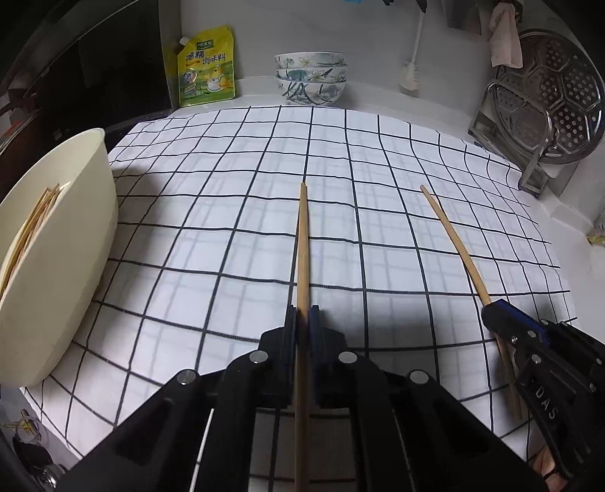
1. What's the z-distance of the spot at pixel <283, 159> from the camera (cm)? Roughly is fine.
Roughly 23 centimetres
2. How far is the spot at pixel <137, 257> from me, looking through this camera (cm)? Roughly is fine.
Roughly 15 centimetres
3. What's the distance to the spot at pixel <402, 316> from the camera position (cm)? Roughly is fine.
Roughly 13 centimetres
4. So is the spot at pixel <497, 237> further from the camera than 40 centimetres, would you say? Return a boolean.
False
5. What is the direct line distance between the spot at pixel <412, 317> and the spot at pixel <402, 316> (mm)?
Roughly 8 millimetres
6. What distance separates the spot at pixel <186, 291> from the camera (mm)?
Roughly 135 millimetres
